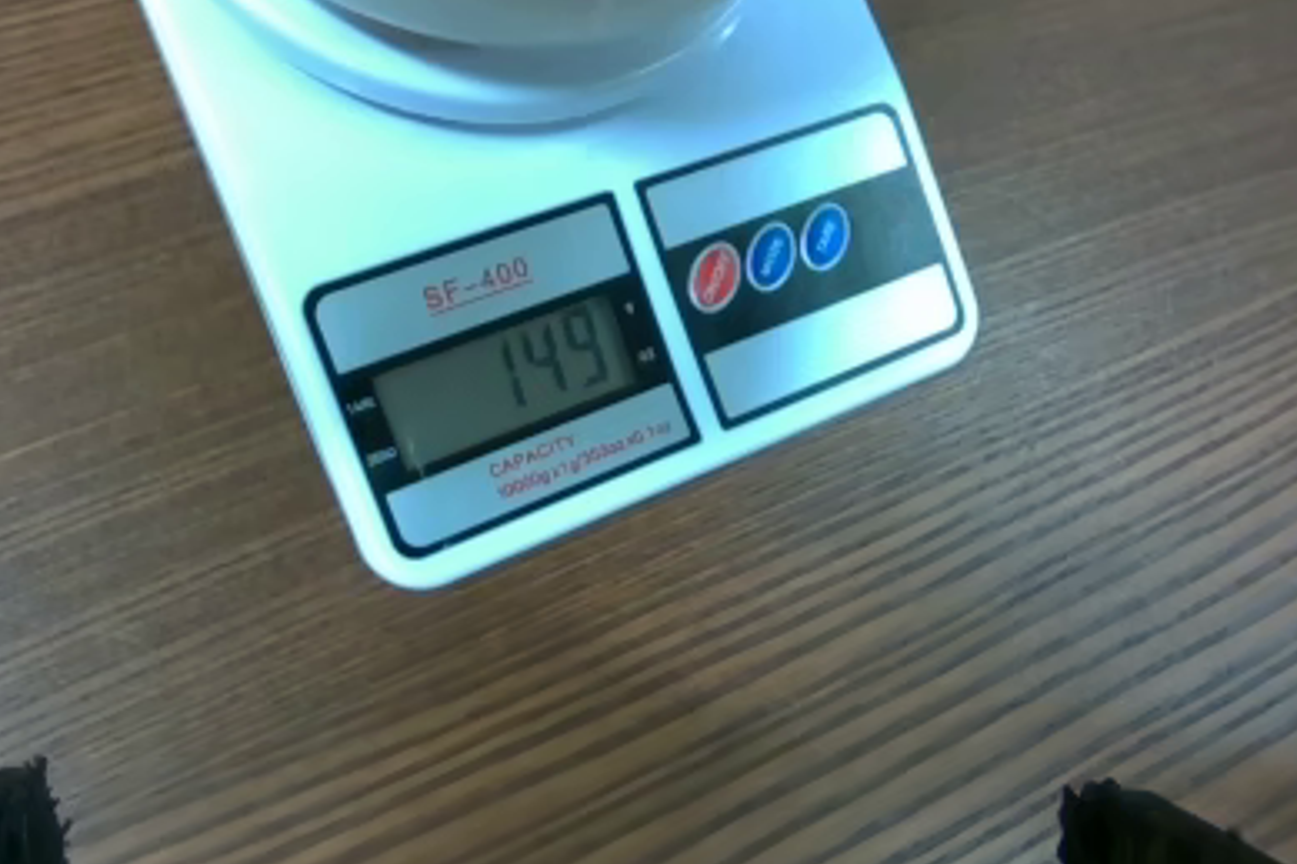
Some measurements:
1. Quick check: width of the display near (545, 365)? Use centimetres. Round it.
Around 2 centimetres
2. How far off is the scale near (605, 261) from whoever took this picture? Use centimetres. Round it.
Around 22 centimetres
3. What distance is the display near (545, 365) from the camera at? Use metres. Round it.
Around 0.22 metres
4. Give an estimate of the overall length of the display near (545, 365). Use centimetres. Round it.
Around 5 centimetres
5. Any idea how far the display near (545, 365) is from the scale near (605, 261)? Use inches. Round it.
Around 1 inch
